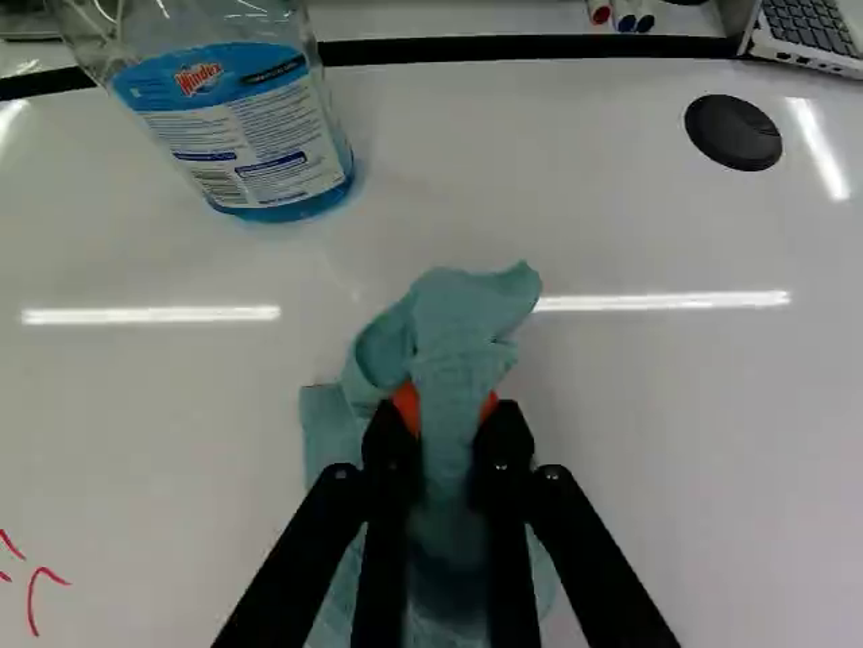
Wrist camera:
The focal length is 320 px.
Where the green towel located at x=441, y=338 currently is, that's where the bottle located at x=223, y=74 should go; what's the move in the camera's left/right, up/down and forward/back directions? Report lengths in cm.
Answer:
10.6cm to the right, 12.7cm down, 1.3cm back
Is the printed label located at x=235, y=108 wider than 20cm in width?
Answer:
no
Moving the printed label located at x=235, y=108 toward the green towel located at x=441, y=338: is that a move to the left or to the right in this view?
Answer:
right
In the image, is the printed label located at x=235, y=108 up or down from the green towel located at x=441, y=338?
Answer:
up
